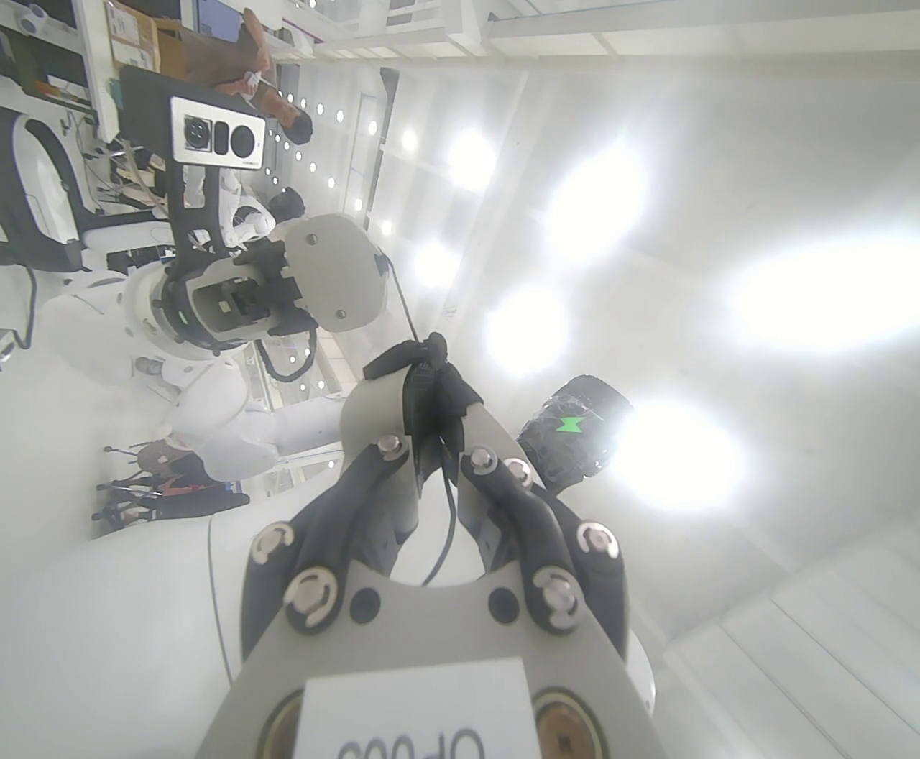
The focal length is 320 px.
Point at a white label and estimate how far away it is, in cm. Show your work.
Position in the image: (474, 710)
Opposite edges: (302, 708), (531, 708)
Size in the image = 531 − 302 = 229 px
Real size ≈ 3.6 cm
Distance from the camera = focal length × real size / size in the image = 320 × 3.6 / 229 = 5.0 cm
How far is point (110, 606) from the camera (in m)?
0.26
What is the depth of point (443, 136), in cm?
402.5
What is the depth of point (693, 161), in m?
2.10
